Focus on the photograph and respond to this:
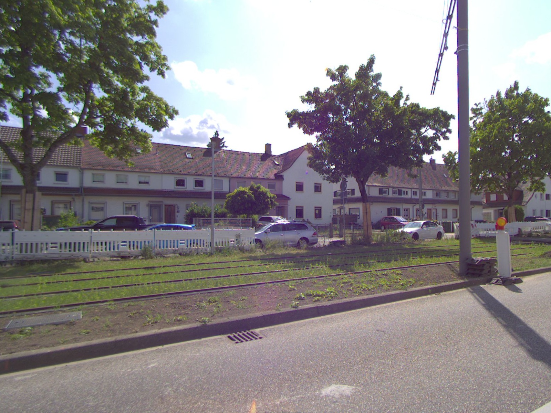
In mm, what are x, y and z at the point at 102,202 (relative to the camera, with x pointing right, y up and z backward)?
(-14437, 298, -29441)

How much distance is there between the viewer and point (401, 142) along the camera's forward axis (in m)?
17.3

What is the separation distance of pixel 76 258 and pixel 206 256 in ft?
14.3

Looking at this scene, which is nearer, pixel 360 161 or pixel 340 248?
pixel 340 248

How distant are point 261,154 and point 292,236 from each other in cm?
2452

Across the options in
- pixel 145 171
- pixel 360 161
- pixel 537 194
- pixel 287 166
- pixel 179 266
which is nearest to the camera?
pixel 179 266

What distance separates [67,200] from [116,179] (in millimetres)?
3907

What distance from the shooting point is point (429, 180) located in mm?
50728

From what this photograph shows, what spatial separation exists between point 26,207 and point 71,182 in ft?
58.7

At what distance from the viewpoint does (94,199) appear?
29252mm

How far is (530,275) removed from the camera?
8235mm

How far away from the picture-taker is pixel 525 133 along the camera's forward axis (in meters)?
24.5

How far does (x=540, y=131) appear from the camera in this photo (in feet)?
84.2

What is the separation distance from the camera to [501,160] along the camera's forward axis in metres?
24.4

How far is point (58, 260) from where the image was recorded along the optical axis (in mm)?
11440

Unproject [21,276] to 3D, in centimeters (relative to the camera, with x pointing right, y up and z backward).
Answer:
(-630, -168, -885)

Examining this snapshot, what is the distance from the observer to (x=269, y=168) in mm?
38084

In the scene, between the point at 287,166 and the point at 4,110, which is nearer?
the point at 4,110

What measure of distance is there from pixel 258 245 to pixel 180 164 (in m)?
20.4

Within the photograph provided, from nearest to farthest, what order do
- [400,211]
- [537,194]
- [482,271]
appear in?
[482,271] < [400,211] < [537,194]

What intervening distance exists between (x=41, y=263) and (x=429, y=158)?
56.6m

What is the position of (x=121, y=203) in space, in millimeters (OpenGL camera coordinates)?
(-13121, 251, -29967)

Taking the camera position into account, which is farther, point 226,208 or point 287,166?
point 287,166
